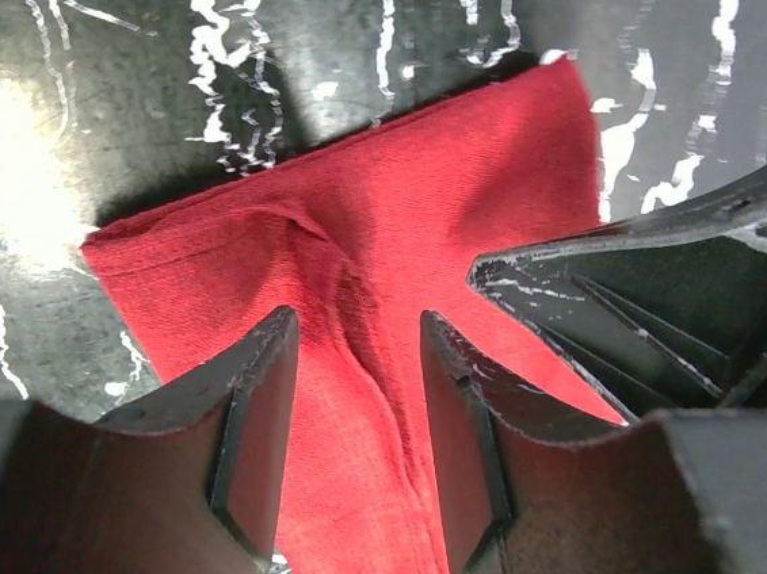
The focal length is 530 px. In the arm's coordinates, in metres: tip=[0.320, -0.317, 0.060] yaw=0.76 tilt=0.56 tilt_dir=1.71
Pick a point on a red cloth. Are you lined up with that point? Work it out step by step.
Red cloth: pixel (362, 234)
Where the gripper would land: (329, 273)
Gap right in the picture: about 0.012 m
Gap up in the picture: about 0.012 m
Picture right, in the arm's axes = (cos(yaw), sin(yaw)) = (cos(0.76), sin(0.76)) = (0.725, 0.689)
Picture up, in the arm's axes = (-sin(yaw), cos(yaw)) = (-0.689, 0.725)
Move = gap right * picture right + gap up * picture up = 0.012 * (0.725, 0.689) + 0.012 * (-0.689, 0.725) = (0.000, 0.017) m
New position = tip + move = (0.320, -0.317) + (0.000, 0.017) = (0.320, -0.300) m
Length of the move = sqrt(0.000^2 + 0.017^2) = 0.017 m
Lined up (within 0.02 m)? 0.017 < 0.02, so yes
